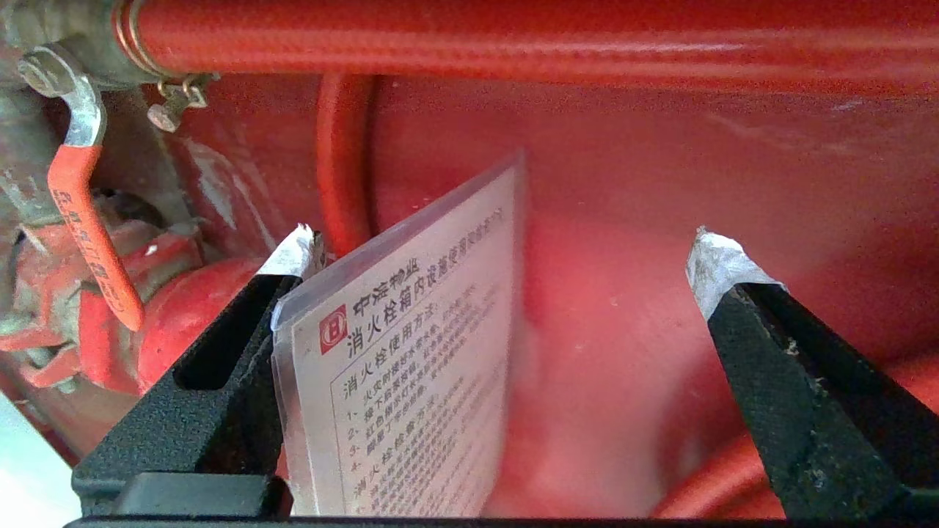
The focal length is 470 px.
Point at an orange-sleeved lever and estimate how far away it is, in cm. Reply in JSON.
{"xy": [76, 158], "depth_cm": 15.6}
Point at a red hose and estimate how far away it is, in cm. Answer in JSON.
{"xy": [343, 90], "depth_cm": 19.9}
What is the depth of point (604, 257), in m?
0.206
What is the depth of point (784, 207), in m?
0.161
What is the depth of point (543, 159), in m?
0.196
